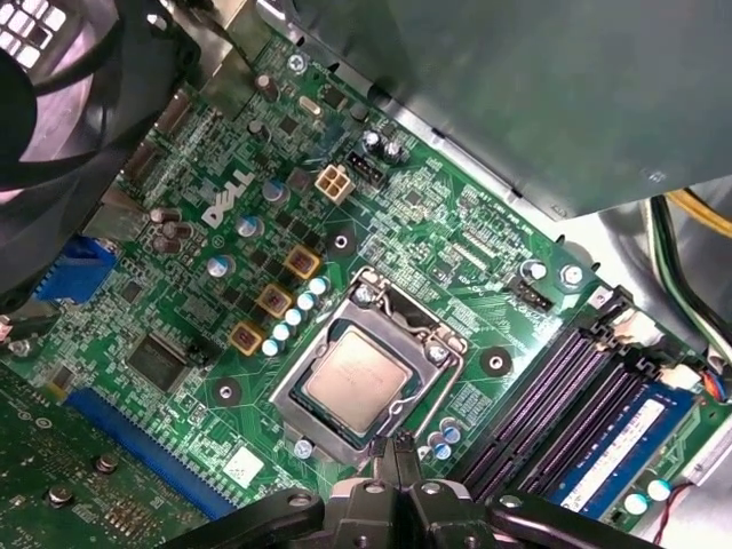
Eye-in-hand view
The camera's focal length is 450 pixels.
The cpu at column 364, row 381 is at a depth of seventeen centimetres.
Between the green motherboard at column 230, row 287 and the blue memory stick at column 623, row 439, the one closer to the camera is the blue memory stick.
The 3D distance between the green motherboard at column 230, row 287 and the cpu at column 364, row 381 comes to six centimetres.
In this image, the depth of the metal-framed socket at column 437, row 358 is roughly seventeen centimetres.
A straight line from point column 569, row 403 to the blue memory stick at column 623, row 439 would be two centimetres long.
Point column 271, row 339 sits seventeen centimetres from the camera.
